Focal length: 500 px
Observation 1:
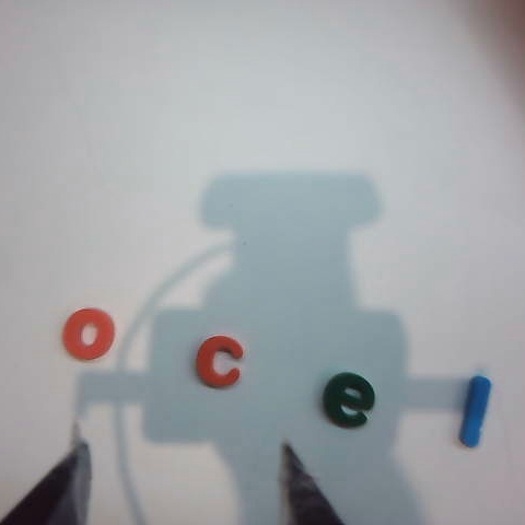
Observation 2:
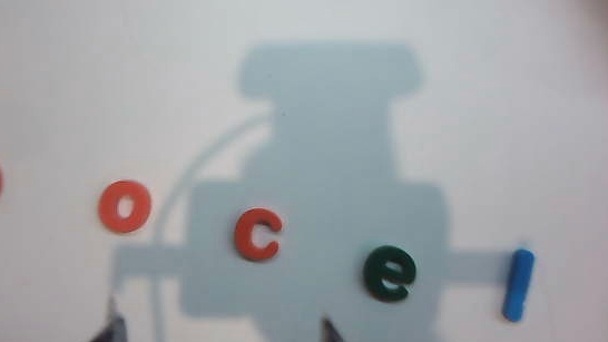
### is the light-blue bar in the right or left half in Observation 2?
right

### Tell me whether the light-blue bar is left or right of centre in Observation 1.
right

